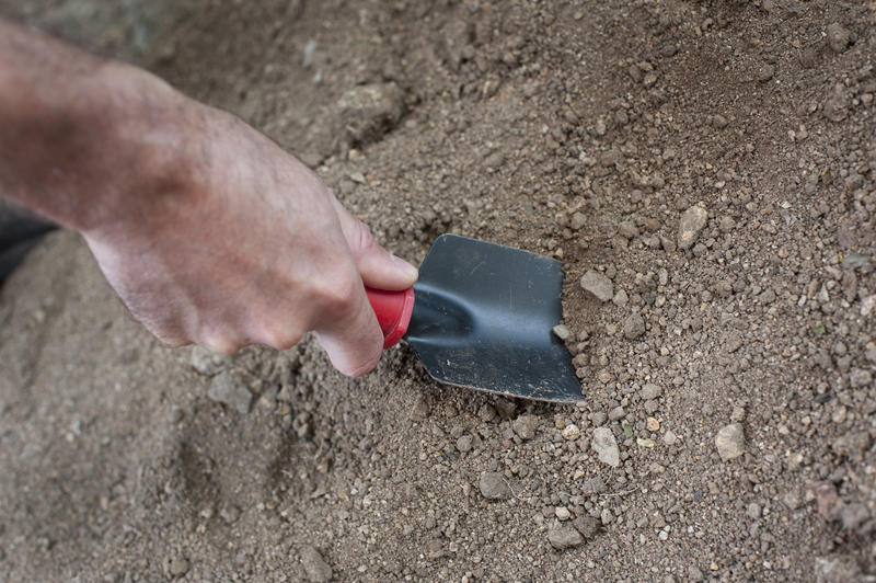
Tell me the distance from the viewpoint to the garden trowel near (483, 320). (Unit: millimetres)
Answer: 431mm
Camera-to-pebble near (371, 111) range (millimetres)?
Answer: 488mm
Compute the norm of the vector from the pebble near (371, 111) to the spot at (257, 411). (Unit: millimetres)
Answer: 153mm
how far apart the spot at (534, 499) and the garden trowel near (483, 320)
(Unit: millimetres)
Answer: 79mm
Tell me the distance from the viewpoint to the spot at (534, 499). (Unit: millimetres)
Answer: 399mm
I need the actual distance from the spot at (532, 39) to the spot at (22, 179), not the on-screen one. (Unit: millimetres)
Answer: 249mm
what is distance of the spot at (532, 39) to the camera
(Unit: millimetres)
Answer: 469mm
